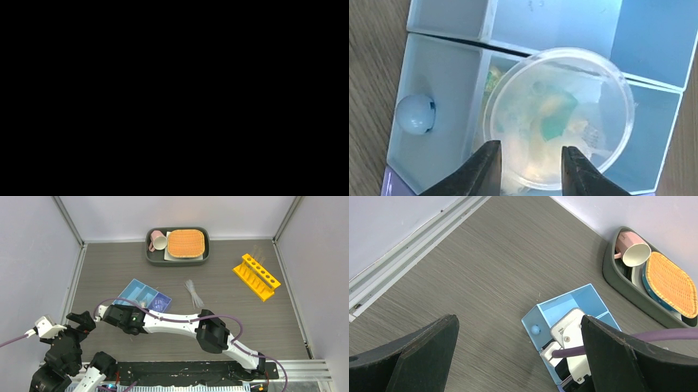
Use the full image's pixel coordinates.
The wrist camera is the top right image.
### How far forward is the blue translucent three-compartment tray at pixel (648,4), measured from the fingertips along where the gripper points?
15.2cm

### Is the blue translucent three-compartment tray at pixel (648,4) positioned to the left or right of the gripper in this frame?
right

